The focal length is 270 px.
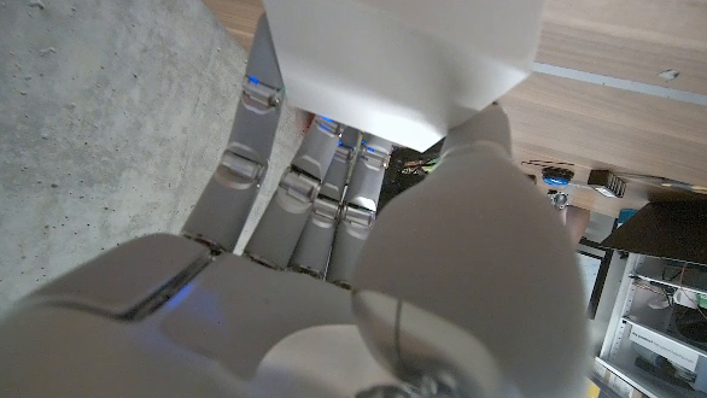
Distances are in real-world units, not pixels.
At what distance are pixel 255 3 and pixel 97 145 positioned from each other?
0.947 ft

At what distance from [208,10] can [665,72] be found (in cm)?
65.6

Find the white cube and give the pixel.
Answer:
[401, 59]

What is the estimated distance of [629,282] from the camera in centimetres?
189.8

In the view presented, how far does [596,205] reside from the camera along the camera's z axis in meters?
1.155

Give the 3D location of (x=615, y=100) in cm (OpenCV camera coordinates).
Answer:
(36.3, -12.5, 37.6)

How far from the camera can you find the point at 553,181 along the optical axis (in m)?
0.865

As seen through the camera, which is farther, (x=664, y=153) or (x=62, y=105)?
(x=664, y=153)

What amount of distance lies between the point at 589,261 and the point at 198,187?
255.5 centimetres

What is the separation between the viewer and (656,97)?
34.6 cm

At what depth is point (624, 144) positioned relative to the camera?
0.483m

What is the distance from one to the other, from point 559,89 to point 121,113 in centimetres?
62.5

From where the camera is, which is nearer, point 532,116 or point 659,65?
point 659,65

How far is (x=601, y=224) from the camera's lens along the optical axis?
74.02 inches

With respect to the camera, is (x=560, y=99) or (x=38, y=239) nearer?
(x=38, y=239)

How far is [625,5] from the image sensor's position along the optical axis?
25.0cm

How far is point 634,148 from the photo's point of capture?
49.0cm

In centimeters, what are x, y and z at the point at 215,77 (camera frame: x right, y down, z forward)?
(-27.3, -22.0, 53.7)
